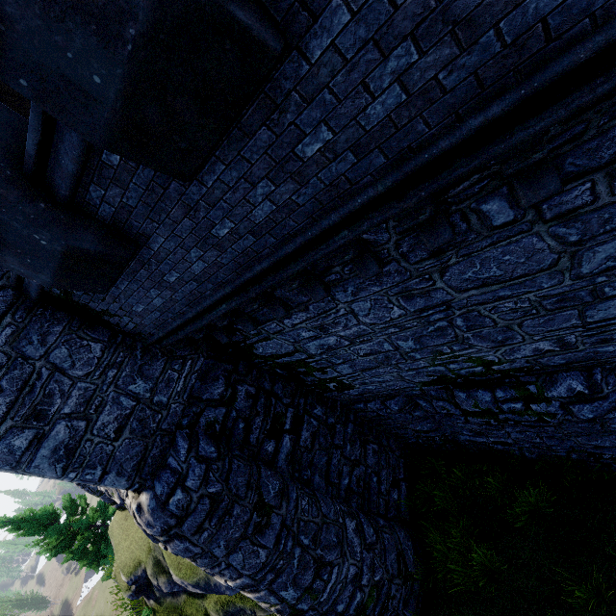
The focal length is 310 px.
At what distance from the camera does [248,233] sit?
355 centimetres

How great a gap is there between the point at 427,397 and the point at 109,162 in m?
8.44

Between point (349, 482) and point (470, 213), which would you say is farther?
point (349, 482)

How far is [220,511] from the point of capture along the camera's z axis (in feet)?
20.9

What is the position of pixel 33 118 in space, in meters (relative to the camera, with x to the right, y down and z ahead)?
(-2.47, -1.70, 2.77)

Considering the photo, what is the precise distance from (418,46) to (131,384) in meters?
7.34

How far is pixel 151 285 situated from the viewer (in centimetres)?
483

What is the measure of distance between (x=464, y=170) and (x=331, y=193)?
1154mm

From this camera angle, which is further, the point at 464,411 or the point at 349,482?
the point at 349,482

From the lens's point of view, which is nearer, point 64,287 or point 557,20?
point 557,20

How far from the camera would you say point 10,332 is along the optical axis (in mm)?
5586

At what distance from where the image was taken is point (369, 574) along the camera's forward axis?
25.1ft

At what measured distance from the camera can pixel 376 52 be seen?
6.54 feet

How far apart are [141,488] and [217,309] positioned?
437 cm

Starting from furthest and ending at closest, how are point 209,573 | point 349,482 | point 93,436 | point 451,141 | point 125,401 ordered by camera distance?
point 349,482 → point 209,573 → point 125,401 → point 93,436 → point 451,141

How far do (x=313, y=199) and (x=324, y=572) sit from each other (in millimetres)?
8252

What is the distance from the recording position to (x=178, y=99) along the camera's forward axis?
80.0 inches

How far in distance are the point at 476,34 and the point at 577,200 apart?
2250 mm

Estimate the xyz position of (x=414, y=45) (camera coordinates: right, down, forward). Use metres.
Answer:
(0.67, -1.65, 1.94)

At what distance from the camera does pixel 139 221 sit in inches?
144

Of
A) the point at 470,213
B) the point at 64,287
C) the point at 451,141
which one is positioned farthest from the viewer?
the point at 64,287

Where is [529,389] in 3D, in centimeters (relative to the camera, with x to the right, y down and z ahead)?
(476, 174, 661)

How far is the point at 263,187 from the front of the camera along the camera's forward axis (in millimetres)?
2990
